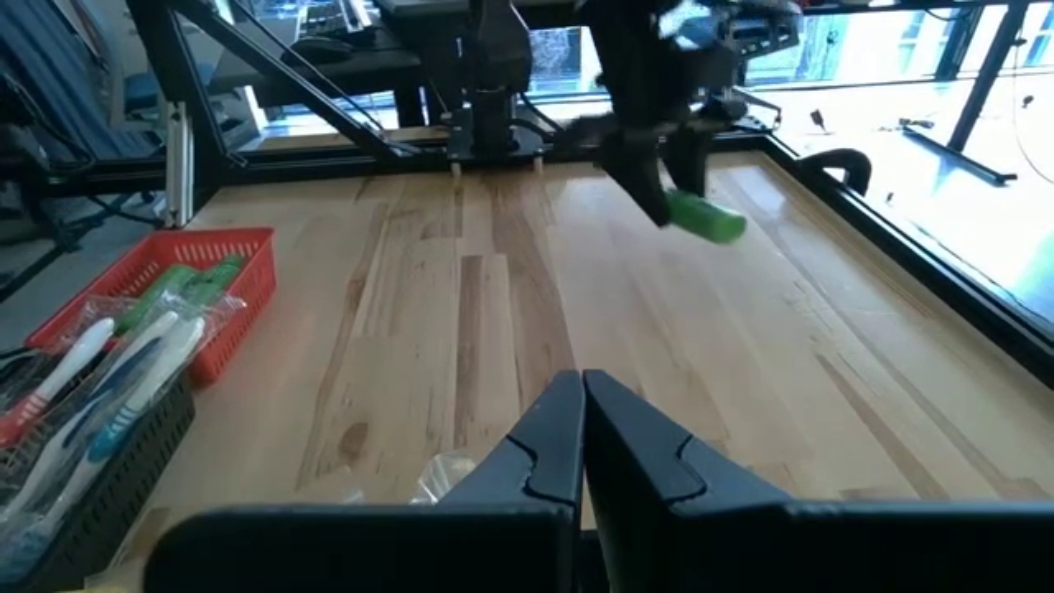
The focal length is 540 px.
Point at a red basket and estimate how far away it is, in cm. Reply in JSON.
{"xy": [191, 247], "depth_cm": 47.0}
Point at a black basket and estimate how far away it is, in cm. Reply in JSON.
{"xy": [93, 532], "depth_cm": 27.1}
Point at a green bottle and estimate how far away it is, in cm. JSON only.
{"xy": [715, 223], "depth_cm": 43.5}
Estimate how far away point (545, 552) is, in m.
0.034
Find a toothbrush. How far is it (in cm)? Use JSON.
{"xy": [17, 422], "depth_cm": 28.9}
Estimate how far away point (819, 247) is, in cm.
52.3
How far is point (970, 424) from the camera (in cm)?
34.1
